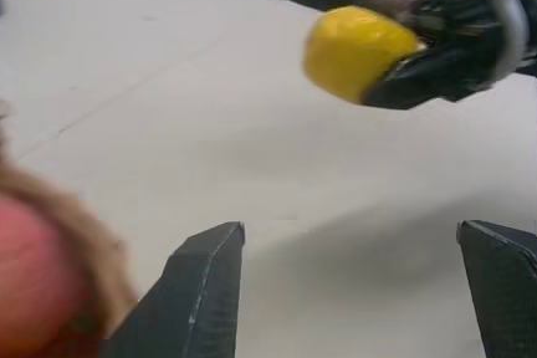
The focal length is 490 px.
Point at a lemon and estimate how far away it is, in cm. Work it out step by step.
Pixel: (357, 50)
Endpoints: (322, 14), (380, 76)
Apparent size = √((380 − 322)² + (76 − 14)²) = 85 px
Physical size ≈ 5.0 cm
Distance = focal length × physical size / apparent size = 490 × 5.0 / 85 = 28.8 cm
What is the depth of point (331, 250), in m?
0.34
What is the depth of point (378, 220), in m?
0.37
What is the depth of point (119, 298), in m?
0.18
